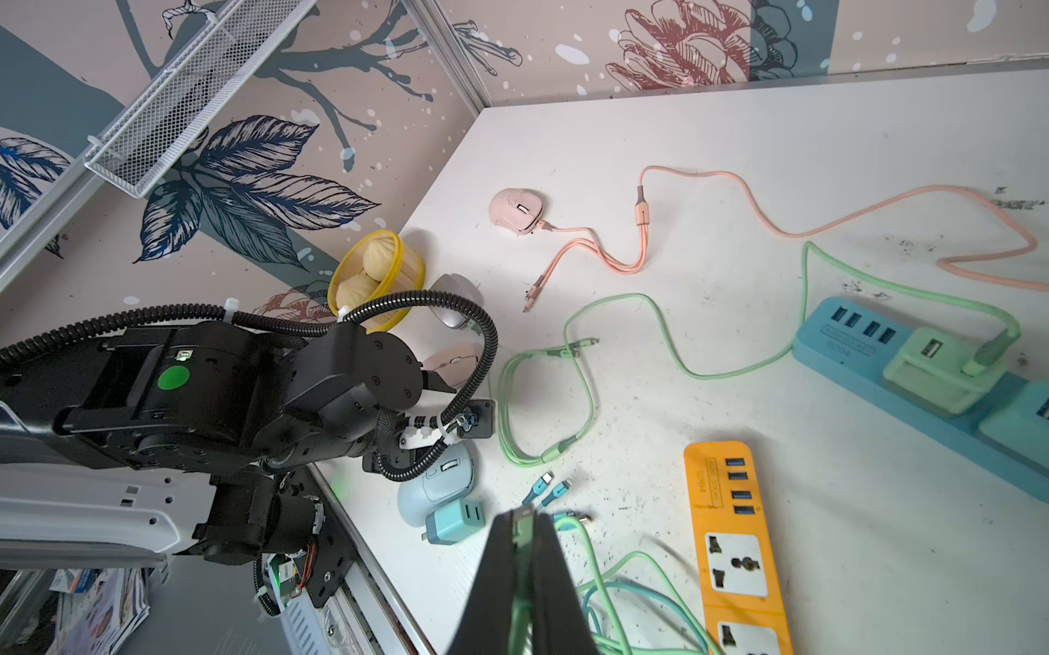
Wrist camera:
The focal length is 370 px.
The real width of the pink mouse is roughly 6 centimetres.
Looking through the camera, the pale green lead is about 7 centimetres away.
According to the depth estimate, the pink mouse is 54 centimetres from the camera.
